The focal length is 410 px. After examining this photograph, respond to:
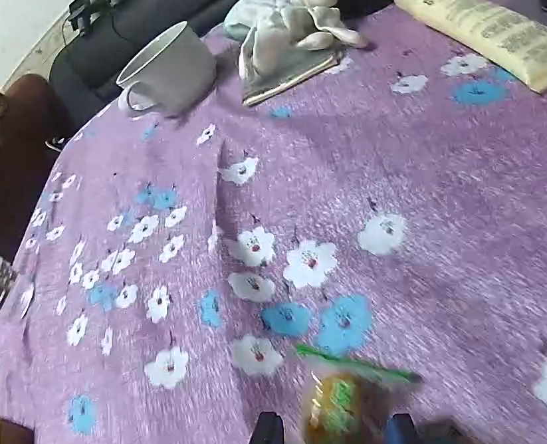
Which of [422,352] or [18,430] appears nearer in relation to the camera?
[422,352]

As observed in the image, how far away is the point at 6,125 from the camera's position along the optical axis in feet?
4.168

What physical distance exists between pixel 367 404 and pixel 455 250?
0.067 metres

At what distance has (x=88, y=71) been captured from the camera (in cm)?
133.6

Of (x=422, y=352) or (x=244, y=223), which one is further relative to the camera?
(x=244, y=223)

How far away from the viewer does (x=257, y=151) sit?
9.99 inches

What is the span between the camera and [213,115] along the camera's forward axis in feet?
1.065

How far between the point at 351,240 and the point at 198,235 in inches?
3.96

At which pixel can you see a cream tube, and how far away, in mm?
(498, 35), 187 mm

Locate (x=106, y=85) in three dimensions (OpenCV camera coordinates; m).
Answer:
(-0.617, -0.528, 1.369)

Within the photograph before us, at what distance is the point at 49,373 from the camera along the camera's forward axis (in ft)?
0.875

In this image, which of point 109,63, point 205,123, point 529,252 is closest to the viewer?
point 529,252

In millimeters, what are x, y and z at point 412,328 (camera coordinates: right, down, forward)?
(50, 38, 139)

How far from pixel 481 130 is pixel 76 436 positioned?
0.941ft

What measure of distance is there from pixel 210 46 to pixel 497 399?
44.9cm

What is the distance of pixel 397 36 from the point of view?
26.4 cm

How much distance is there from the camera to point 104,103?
4.588 feet

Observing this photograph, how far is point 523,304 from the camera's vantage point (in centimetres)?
12.0

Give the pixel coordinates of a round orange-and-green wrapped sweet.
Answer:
(339, 407)
